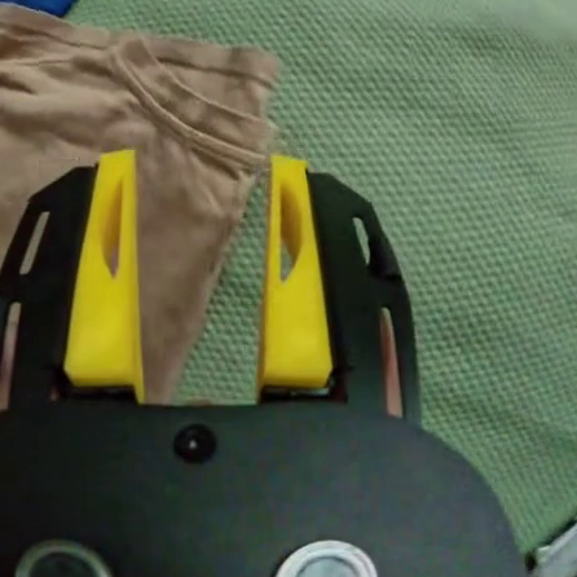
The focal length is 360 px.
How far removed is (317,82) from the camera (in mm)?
219

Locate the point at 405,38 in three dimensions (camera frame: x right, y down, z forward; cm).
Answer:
(9.5, -17.0, 21.5)

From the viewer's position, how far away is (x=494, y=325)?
24.1cm

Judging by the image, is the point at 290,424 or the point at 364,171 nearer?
the point at 290,424

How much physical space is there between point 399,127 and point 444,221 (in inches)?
2.69

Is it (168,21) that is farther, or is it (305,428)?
(168,21)

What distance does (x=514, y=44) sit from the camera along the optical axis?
0.704 feet

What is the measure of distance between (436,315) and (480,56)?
0.187m

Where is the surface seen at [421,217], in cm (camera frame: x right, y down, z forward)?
(8.5, -4.0, 22.4)

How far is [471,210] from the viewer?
224mm

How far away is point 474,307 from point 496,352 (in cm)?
4.6

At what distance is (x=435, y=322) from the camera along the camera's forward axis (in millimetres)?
233

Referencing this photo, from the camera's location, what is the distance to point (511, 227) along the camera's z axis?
8.99 inches

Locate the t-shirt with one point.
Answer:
(62, 148)

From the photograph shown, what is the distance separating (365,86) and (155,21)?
17.1 cm

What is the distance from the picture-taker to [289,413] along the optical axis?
0.060 metres

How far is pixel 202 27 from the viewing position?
21.2 cm
